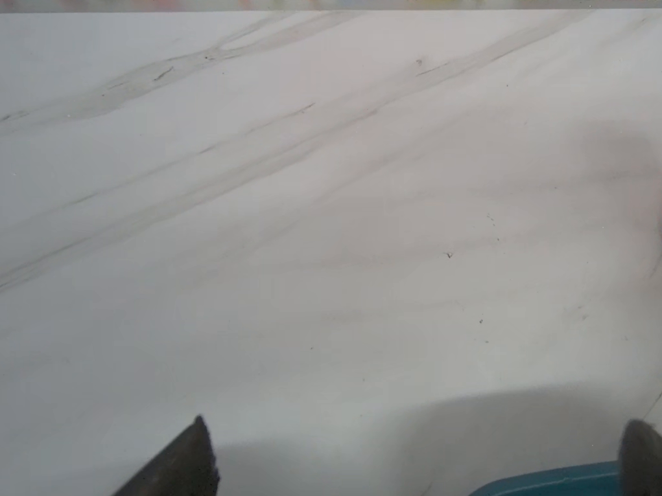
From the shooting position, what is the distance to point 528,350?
0.968ft

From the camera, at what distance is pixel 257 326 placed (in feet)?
1.034

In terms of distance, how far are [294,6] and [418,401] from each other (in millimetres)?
401

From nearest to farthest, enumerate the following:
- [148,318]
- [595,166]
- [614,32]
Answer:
1. [148,318]
2. [595,166]
3. [614,32]

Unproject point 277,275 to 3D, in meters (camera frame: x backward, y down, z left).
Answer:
(-0.330, 0.017, 0.035)

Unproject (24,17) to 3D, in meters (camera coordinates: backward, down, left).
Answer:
(-0.454, -0.204, 0.279)

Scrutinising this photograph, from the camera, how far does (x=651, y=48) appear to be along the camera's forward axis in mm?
423

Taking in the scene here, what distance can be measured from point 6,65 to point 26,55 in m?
0.017

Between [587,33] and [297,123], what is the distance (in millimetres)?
346

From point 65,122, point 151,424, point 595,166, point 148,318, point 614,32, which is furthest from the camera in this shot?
point 614,32

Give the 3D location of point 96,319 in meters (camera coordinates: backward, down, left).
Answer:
(-0.324, 0.041, 0.146)

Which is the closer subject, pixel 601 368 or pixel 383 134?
pixel 601 368

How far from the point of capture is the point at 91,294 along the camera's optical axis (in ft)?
1.088

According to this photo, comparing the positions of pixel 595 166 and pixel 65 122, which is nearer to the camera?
pixel 595 166

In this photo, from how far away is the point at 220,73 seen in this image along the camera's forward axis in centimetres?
41.7

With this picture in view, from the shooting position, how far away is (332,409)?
29.0 cm

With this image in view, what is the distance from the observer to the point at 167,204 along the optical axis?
1.178 ft

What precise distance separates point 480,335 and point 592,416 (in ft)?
0.286

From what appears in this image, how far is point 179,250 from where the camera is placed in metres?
0.342

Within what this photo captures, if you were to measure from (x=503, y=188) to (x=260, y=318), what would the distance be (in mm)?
214

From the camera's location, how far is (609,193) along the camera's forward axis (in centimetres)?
34.5

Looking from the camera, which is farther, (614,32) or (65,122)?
(614,32)

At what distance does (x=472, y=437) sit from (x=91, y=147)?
1.150ft
